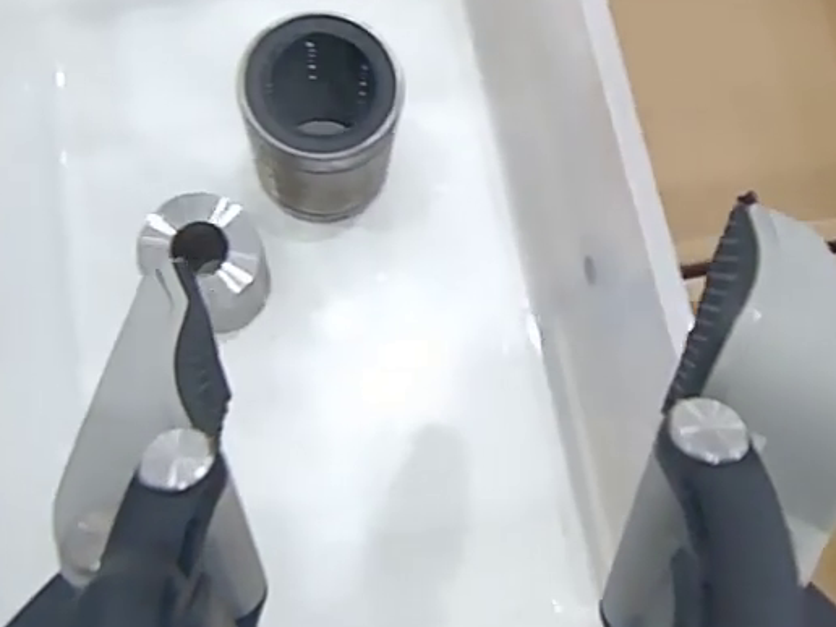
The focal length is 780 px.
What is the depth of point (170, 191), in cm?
29.5
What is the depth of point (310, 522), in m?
0.28
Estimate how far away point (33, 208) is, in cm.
27.8
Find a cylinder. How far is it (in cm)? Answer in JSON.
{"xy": [323, 89], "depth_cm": 27.8}
